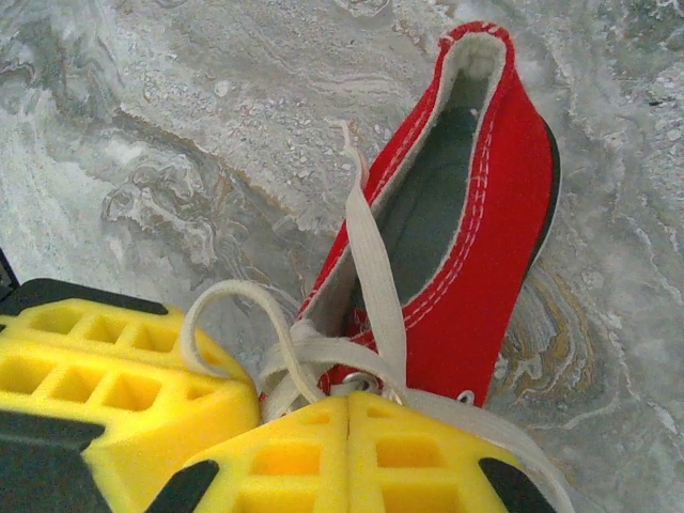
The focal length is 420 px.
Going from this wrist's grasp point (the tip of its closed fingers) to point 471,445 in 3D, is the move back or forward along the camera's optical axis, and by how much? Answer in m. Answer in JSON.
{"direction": "back", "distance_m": 0.026}

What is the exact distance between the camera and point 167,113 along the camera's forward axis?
256 mm

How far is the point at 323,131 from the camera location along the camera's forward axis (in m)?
0.207

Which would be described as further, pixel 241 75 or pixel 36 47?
pixel 36 47

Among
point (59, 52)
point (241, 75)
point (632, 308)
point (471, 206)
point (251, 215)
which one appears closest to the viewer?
point (471, 206)

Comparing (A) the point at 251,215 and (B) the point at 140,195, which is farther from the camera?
(B) the point at 140,195

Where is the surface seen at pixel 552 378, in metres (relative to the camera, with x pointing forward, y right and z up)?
(0.149, 0.075, -0.044)

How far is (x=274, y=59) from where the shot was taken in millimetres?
228

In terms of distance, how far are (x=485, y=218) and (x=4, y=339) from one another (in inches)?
4.84

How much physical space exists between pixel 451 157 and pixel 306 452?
0.285 ft

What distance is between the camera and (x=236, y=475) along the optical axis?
0.061 metres

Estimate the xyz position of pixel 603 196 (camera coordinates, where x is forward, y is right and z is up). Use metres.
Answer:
(0.152, 0.095, 0.022)

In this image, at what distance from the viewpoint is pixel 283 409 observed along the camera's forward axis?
4.13 inches

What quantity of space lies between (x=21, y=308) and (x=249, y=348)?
107mm

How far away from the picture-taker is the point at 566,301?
151mm

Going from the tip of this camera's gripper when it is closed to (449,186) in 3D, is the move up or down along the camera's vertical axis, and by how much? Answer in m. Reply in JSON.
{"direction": "up", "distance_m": 0.055}

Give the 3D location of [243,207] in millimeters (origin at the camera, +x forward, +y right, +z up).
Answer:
(219, -53, 26)

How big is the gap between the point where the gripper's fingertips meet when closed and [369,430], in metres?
0.021

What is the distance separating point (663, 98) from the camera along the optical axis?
14.9cm

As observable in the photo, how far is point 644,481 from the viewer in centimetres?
13.3

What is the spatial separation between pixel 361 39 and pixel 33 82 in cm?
28.1

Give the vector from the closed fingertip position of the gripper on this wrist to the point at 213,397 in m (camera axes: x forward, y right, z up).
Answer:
(0.007, -0.033, 0.002)

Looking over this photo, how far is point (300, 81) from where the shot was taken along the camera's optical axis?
218mm

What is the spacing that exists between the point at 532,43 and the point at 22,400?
206 mm

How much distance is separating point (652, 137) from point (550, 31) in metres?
0.060

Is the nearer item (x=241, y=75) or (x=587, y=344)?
(x=587, y=344)

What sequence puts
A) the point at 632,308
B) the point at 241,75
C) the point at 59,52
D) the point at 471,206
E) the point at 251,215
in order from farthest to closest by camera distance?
the point at 59,52, the point at 241,75, the point at 251,215, the point at 632,308, the point at 471,206
